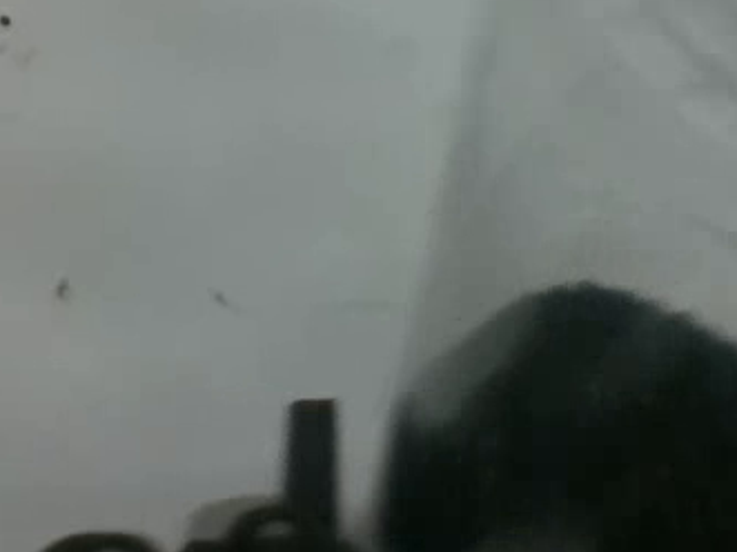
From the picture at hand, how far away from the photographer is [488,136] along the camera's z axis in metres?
0.294

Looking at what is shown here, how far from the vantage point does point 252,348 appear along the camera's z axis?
0.259 m

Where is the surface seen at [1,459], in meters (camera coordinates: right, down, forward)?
(-0.066, 0.033, 0.243)

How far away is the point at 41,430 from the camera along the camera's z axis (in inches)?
9.69

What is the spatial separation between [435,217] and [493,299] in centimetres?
2.2

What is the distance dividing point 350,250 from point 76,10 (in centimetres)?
8.7

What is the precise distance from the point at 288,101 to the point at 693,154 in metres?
0.089

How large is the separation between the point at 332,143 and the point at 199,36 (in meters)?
0.041

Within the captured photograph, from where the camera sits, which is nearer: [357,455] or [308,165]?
[357,455]

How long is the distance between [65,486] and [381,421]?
0.058 meters

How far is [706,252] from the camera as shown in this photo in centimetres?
28.0

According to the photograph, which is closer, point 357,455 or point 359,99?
point 357,455

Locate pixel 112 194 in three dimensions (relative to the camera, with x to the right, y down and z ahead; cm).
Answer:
(-5.2, -1.7, 27.5)

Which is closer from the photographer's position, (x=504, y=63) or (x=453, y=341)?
(x=453, y=341)

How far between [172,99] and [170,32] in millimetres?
19

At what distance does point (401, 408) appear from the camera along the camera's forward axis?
0.839ft

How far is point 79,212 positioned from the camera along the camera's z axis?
272 millimetres

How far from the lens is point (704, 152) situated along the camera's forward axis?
0.955ft

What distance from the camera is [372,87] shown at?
0.973 feet

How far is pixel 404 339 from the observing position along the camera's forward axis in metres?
0.263

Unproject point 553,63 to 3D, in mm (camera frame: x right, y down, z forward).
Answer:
(42, -48, 304)
